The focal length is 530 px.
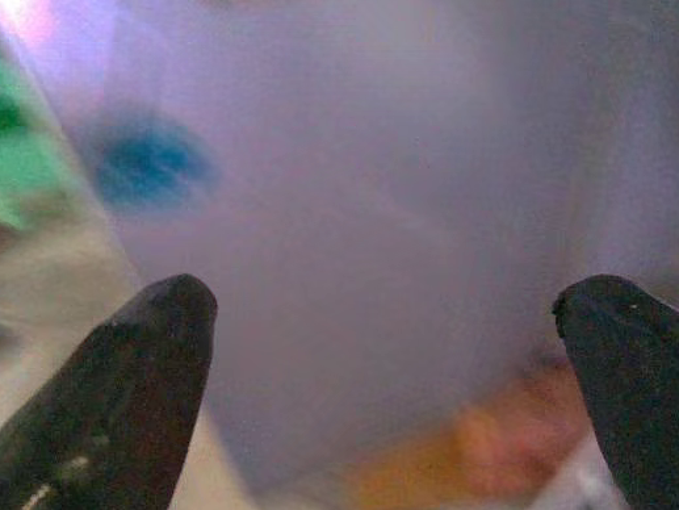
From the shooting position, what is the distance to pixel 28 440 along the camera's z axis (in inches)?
2.36

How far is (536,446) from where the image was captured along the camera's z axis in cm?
79.1

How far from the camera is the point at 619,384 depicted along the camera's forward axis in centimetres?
8.0

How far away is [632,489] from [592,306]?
29 millimetres

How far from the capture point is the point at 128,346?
0.07m

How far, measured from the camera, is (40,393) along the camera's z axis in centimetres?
6.7

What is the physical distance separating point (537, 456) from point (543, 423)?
0.217 feet

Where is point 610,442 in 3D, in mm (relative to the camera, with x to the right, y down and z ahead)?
(44, 30, 83)

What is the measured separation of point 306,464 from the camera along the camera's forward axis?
2.504 feet

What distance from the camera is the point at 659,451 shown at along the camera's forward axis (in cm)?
7.0

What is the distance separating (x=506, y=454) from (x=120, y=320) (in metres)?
0.83

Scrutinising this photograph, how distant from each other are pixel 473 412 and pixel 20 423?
795 millimetres

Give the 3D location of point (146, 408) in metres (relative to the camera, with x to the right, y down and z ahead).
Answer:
(-0.025, 0.020, 0.070)

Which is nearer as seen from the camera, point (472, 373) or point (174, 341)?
point (174, 341)

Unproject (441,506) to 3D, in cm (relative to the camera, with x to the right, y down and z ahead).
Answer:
(17.0, 41.8, 86.1)

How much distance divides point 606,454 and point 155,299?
7.8cm

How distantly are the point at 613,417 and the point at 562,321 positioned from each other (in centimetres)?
2.3

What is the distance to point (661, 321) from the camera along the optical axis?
0.07 m

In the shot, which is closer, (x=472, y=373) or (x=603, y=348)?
(x=603, y=348)

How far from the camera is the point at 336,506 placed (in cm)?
88.7
